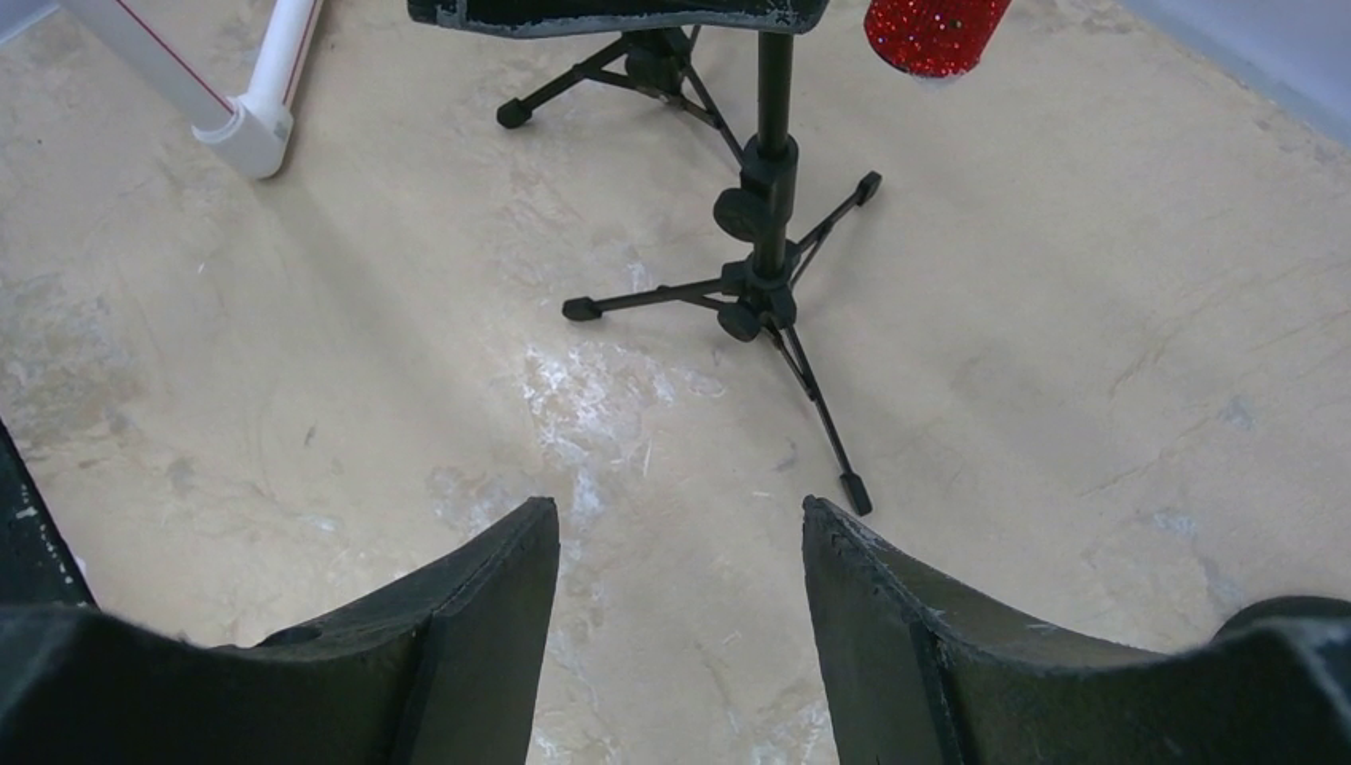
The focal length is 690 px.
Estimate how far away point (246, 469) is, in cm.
39.2
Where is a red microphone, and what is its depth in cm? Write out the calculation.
Location: (931, 35)
Edge pixels: (869, 39), (990, 39)
Size in pixels = 990 − 869 = 121 px
Real size ≈ 3.7 cm
Distance from the camera = focal length × real size / size in pixels = 690 × 3.7 / 121 = 21.1 cm
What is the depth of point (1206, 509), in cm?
34.2
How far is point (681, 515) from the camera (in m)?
0.36
